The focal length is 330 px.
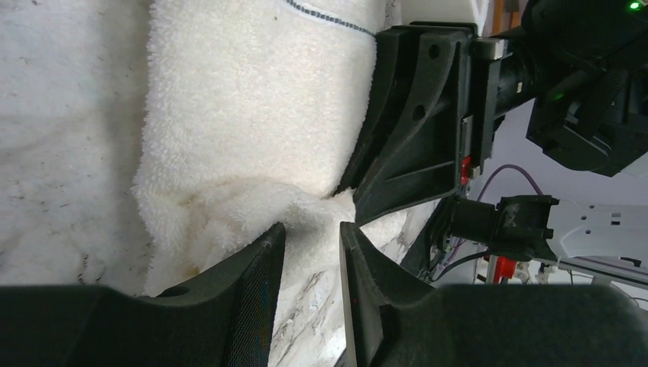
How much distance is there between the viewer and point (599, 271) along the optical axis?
707 millimetres

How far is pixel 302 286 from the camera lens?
0.728 ft

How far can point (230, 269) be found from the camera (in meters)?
0.090

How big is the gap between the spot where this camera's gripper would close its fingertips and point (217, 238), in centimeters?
4.4

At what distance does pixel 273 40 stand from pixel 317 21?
0.102ft

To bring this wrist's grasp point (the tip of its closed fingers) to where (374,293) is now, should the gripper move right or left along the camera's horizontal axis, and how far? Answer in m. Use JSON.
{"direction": "right", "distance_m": 0.017}

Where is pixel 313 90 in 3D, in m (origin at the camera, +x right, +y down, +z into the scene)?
(-0.007, -0.048, 0.165)

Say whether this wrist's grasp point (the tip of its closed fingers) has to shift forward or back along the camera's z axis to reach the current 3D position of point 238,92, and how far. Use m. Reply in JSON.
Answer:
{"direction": "back", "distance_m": 0.019}

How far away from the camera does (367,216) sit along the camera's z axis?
209 millimetres

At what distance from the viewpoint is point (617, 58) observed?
0.203m

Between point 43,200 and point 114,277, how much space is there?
0.119 ft

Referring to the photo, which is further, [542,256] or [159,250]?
[542,256]

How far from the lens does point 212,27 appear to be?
0.116 meters

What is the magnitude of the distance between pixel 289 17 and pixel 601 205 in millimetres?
435

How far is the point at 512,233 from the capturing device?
0.442 meters

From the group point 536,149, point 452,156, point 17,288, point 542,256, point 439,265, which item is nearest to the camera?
point 17,288

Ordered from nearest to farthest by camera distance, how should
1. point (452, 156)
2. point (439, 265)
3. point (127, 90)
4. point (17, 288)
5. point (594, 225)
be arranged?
1. point (17, 288)
2. point (127, 90)
3. point (452, 156)
4. point (594, 225)
5. point (439, 265)

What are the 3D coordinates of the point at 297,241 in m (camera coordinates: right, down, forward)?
(-0.014, 0.026, 0.158)

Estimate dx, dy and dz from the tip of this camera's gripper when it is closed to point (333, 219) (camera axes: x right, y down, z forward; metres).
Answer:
(0.011, -0.002, 0.021)

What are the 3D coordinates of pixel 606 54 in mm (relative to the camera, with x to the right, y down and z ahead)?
(174, -83, 204)

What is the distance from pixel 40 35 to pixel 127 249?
0.071 metres

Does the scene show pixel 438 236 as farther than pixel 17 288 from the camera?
Yes

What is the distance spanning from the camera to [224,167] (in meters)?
0.133

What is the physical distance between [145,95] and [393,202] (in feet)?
0.500

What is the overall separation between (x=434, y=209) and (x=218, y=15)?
410mm

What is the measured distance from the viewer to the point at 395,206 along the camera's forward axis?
0.217 m

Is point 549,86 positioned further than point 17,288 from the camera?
Yes
